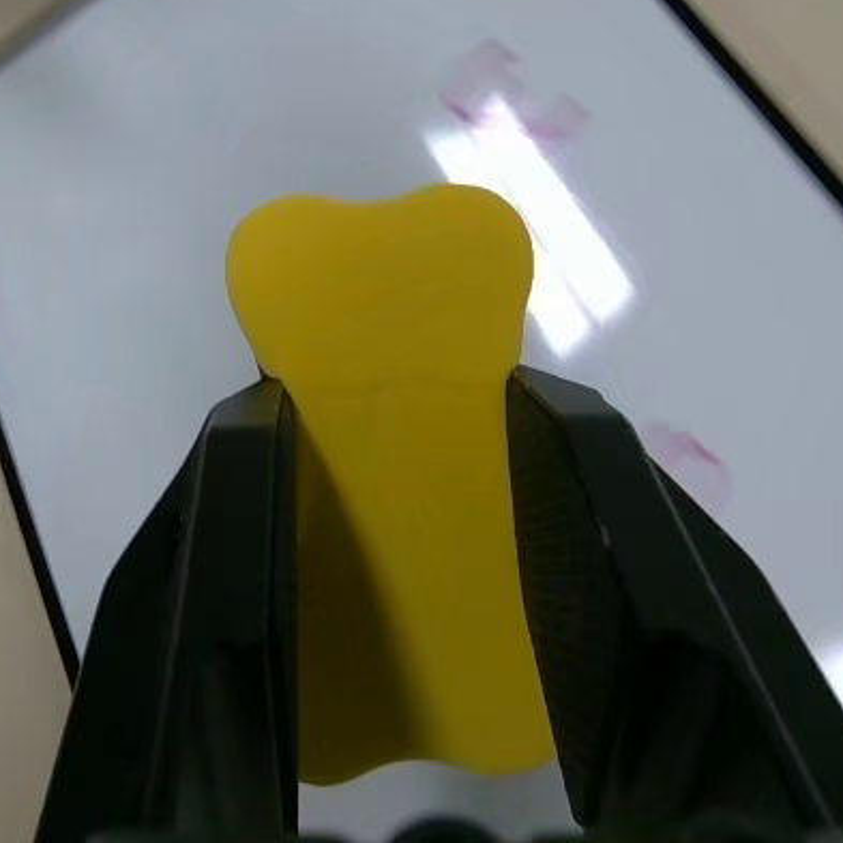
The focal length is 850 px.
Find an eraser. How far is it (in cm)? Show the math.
Pixel: (391, 455)
Opposite edges: (375, 199), (408, 758)
Size in the image = sqrt((408 - 375)^2 + (758 - 199)^2) = 560 px
Physical size: about 6.5 cm
Depth = focal length * physical size / size in the image = 850 * 6.5 / 560 = 9.9 cm
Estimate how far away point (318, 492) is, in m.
0.096
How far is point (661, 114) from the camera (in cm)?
19.2
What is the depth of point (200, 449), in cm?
8.0
